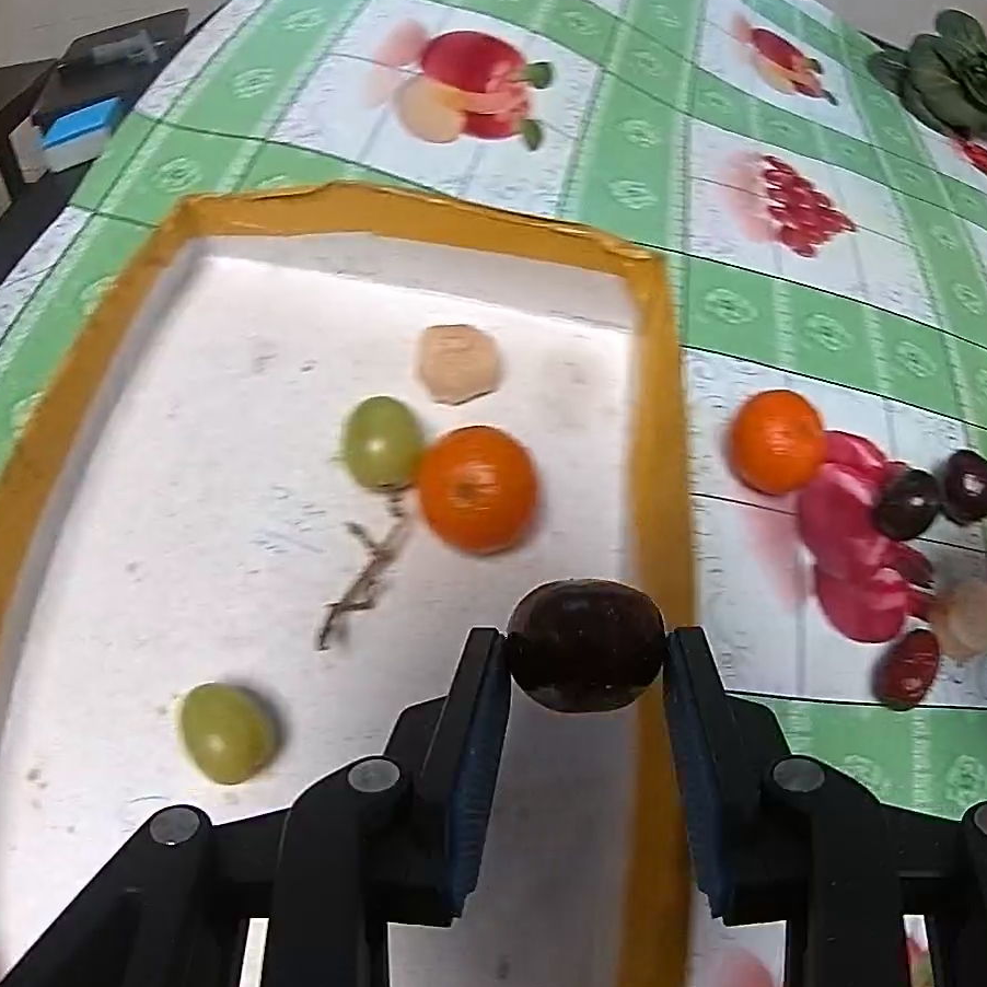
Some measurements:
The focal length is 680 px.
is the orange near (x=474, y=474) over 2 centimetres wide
Yes
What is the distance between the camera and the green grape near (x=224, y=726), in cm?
14.2 centimetres
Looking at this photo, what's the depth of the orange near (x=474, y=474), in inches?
7.2 inches
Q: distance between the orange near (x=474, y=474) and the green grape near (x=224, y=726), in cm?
9.5 centimetres
